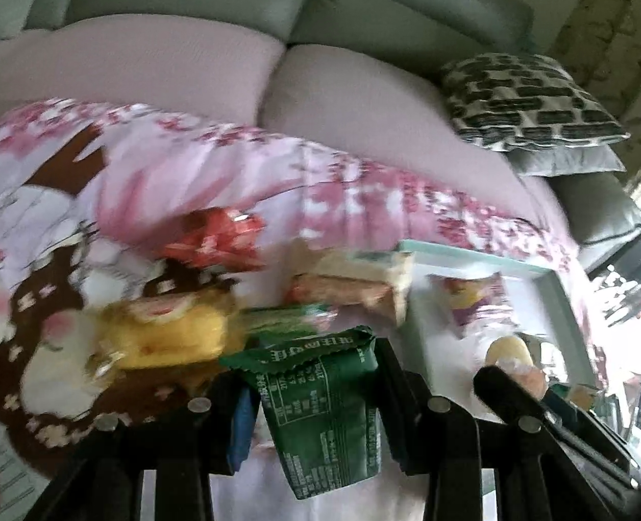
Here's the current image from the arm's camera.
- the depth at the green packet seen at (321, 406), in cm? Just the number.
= 9.4
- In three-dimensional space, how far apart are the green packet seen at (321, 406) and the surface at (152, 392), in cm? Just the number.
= 13.6
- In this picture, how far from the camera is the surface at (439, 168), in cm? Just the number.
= 45.9
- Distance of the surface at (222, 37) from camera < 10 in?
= no
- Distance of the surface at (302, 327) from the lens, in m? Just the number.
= 0.194
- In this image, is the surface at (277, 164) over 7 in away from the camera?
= yes
